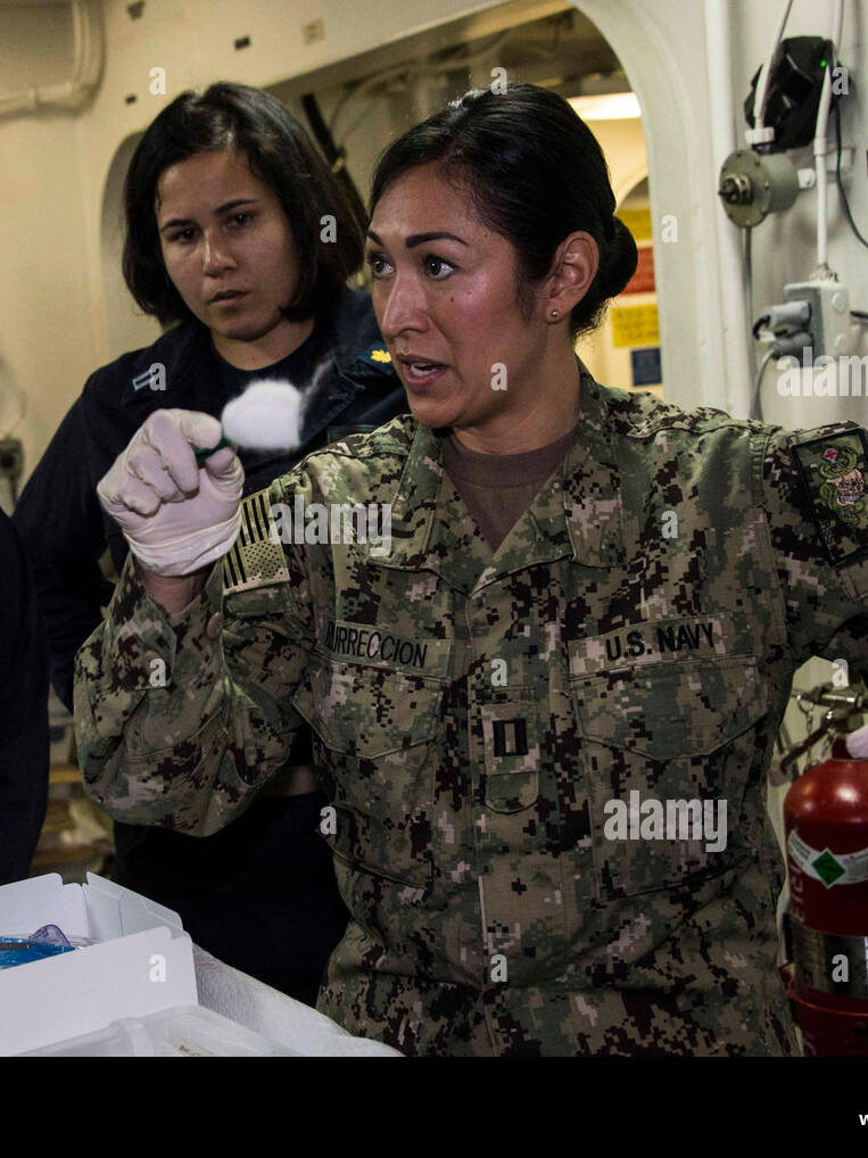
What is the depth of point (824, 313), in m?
1.648
